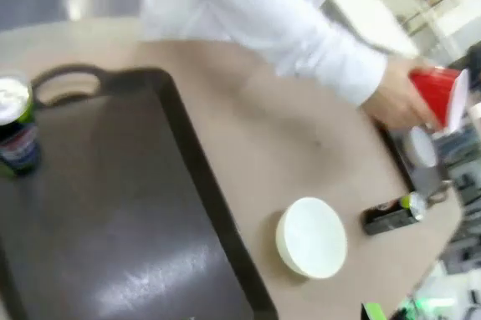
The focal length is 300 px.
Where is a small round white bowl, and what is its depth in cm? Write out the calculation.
Location: (311, 238)
Edges: (311, 197), (311, 277)
Apparent span = 277 − 197 = 80 px
Real span ≈ 10.9 cm
Depth = focal length × real span / apparent span = 300 × 10.9 / 80 = 40.9 cm
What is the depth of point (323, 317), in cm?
42.9
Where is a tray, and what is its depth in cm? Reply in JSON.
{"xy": [121, 246], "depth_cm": 31.3}
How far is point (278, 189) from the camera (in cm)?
45.6
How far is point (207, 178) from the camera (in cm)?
37.1
